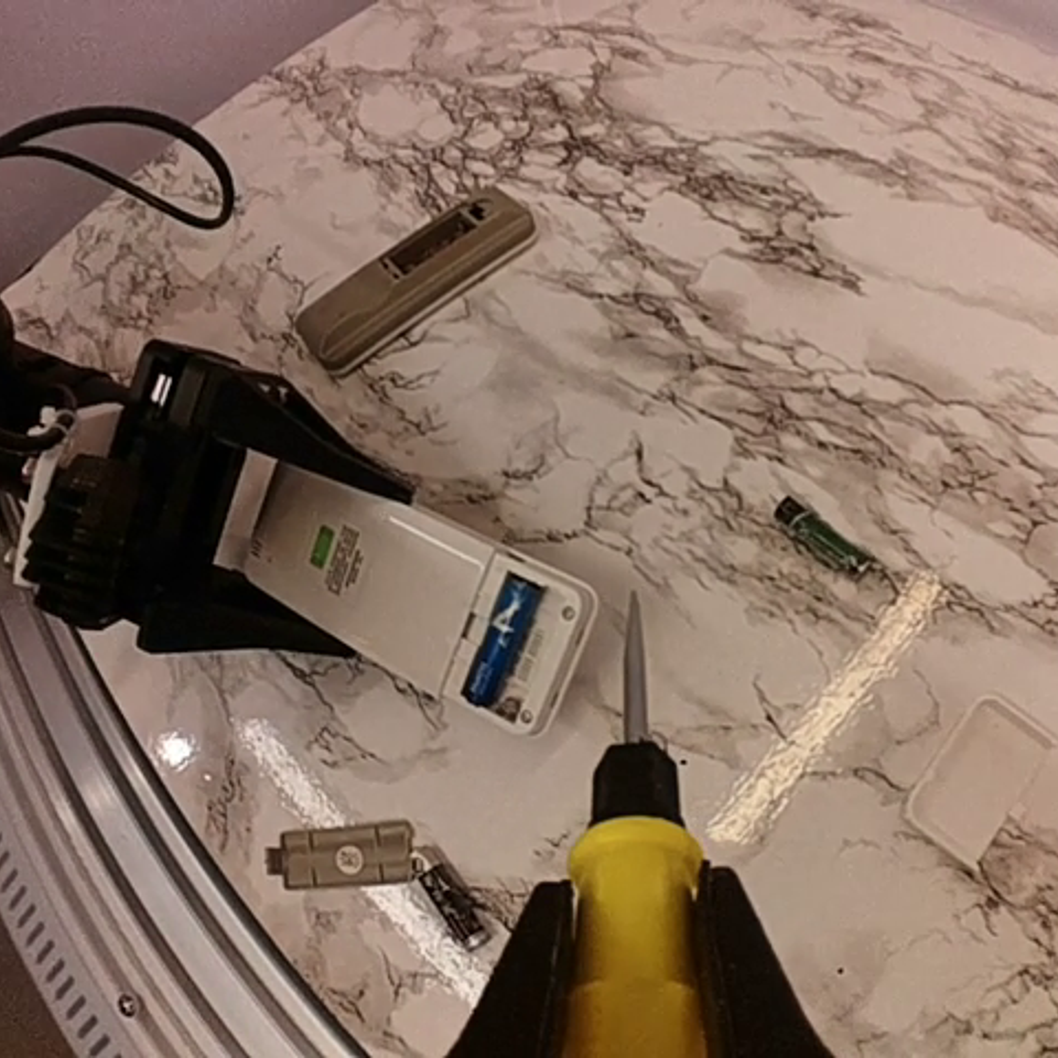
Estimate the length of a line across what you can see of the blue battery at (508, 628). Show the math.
Actual size ~ 4.4 cm
Endpoints: (479, 706), (526, 580)
Size in the image = sqrt((526 - 479)**2 + (706 - 580)**2) = 134 px
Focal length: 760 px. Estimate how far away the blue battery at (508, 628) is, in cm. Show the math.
Depth = focal length * actual size / size in the image = 760 * 4.4 / 134 = 25.0 cm
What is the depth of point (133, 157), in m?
0.536
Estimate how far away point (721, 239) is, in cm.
36.5
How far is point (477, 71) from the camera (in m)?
0.476
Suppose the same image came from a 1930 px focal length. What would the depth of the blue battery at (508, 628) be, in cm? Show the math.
Depth = focal length * actual size / size in the image = 1930 * 4.4 / 134 = 63.4 cm
